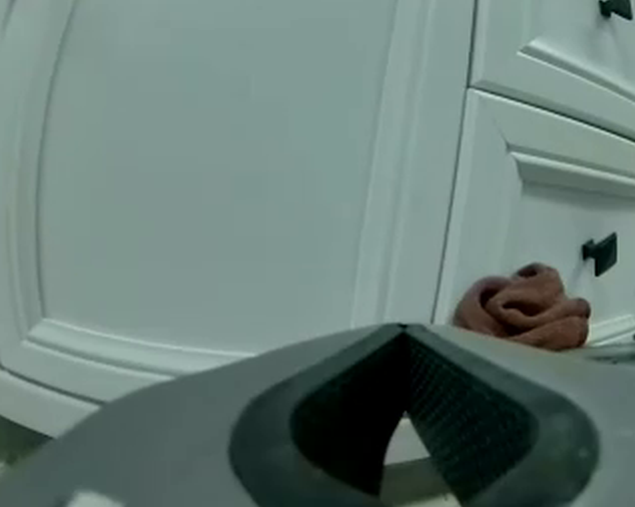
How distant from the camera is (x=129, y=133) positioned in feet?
0.49

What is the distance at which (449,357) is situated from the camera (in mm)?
87

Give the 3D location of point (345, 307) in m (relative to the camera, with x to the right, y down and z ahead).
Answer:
(0.016, 0.032, 0.182)

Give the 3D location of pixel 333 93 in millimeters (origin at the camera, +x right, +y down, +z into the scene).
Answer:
(6, -85, 147)

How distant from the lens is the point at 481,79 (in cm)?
14.0

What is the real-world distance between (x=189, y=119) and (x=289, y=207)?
7.1cm

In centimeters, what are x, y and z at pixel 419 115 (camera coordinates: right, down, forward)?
(5.5, -7.6, 14.8)

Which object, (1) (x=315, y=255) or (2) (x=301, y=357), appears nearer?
(2) (x=301, y=357)

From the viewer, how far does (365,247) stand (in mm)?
171

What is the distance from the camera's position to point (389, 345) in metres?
0.11

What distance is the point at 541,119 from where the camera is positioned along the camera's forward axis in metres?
0.15

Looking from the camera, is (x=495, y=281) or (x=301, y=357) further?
(x=495, y=281)

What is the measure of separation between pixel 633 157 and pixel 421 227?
21.6 centimetres

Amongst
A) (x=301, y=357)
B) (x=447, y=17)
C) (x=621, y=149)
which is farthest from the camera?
(x=621, y=149)

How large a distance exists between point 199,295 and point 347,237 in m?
0.09

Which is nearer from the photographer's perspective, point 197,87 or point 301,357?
point 301,357

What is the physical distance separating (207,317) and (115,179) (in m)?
0.09

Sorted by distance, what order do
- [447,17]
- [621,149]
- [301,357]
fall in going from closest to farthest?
1. [301,357]
2. [447,17]
3. [621,149]

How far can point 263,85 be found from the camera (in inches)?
5.71

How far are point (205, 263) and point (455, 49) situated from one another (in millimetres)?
190

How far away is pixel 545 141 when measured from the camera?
0.498ft

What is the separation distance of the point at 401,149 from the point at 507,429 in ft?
0.45

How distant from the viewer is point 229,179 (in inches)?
6.22
